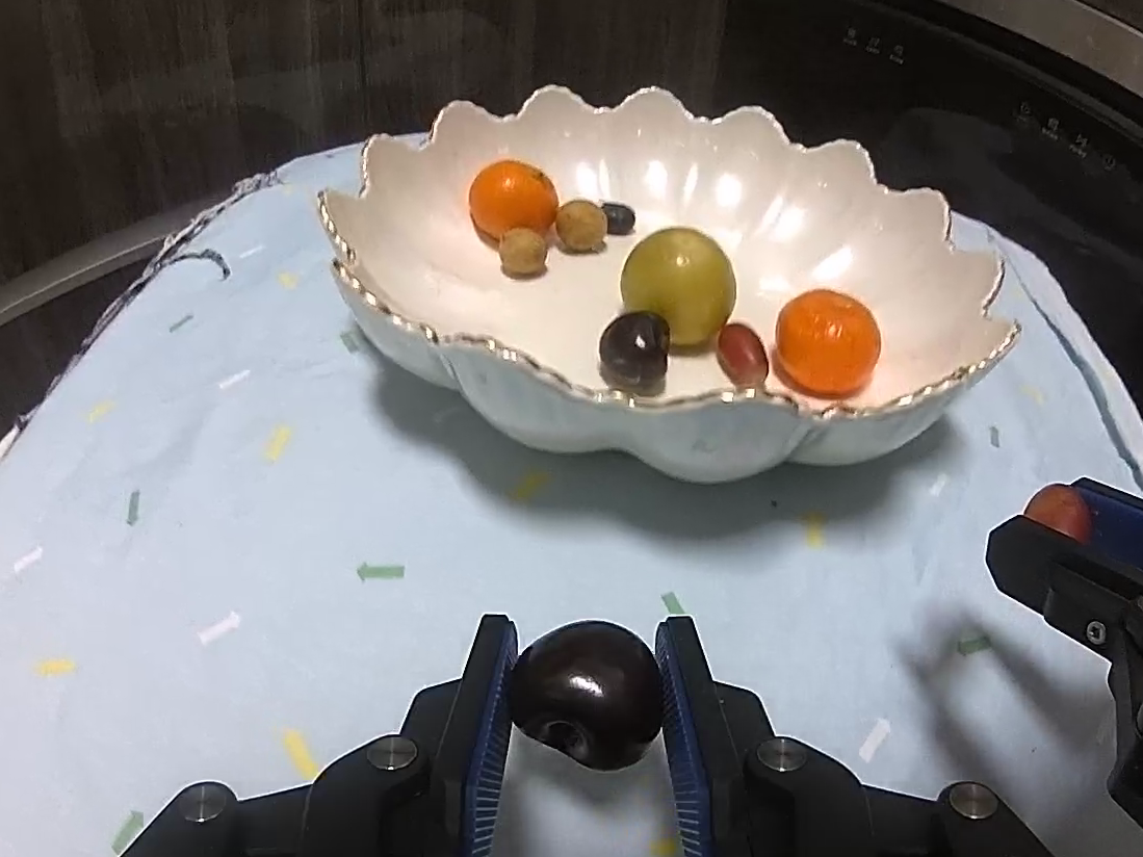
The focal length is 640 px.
Input: To find the white scalloped bowl seen at (798, 217) in a copy of this photo flipped top-to-bottom, should you look on the left or right?
Output: right
Input: Consider two claims. First: the yellow-green round fruit seen at (676, 274) is farther from the lens than the dark plum seen at (583, 692). Second: the dark plum seen at (583, 692) is farther from the lens than the yellow-green round fruit seen at (676, 274). Which one is correct, the second claim or the first claim?
Output: the first claim
Input: Does dragging the white scalloped bowl seen at (798, 217) rightward take it away from the middle of the image?
Output: yes
Input: If the two objects were actually the same size, which would look smaller in the image, the dark plum seen at (583, 692) or the yellow-green round fruit seen at (676, 274)?
Output: the yellow-green round fruit
